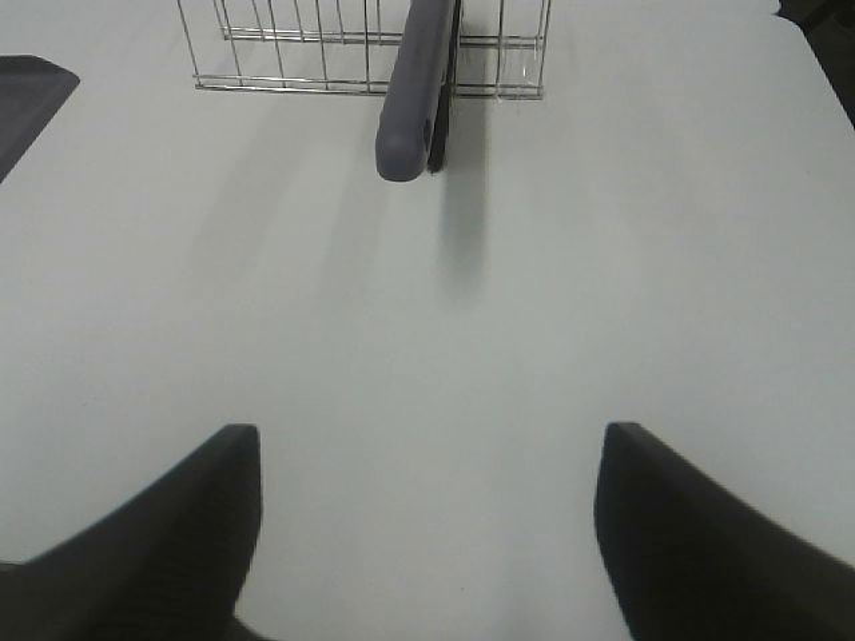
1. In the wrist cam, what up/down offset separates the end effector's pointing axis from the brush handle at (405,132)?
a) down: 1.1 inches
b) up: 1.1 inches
b
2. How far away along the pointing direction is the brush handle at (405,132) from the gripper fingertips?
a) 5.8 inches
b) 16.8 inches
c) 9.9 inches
c
